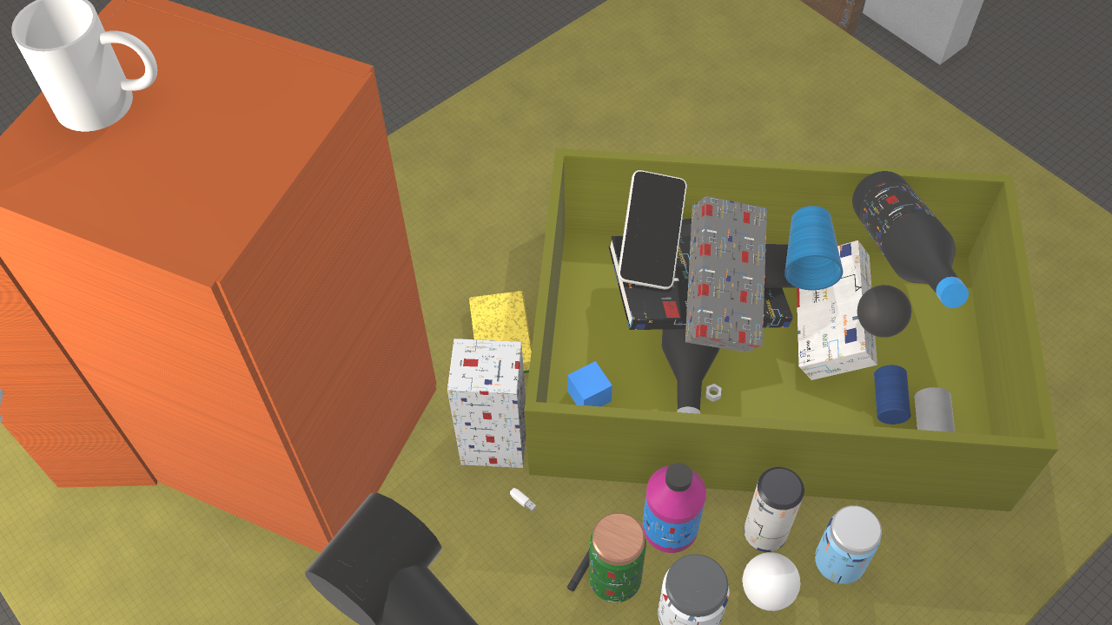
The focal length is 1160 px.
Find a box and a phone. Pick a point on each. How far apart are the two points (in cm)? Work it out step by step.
Box: pixel (726, 274), depth ≈ 141.0 cm
Phone: pixel (651, 230), depth ≈ 148.6 cm
Offset in the image plane ≈ 10.4 cm
Depth offset = 148.6 - 141.0 = 7.6 cm
Distance = √(offset in the image plane² + depth offset²) = √(10.4² + 7.6²) = 12.9 cm
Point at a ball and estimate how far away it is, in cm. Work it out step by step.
Location: (771, 582)
Edges: (771, 552), (771, 610)
Apparent size = 610 - 552 = 58 px
True size ≈ 6.5 cm
Distance from the camera = focal length × true size / apparent size = 1160 × 6.5 / 58 = 130.0 cm
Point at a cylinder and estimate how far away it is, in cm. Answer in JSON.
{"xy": [892, 394], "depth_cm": 147.7}
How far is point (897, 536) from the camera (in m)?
1.418
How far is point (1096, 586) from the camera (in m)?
2.337
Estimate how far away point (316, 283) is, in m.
1.093
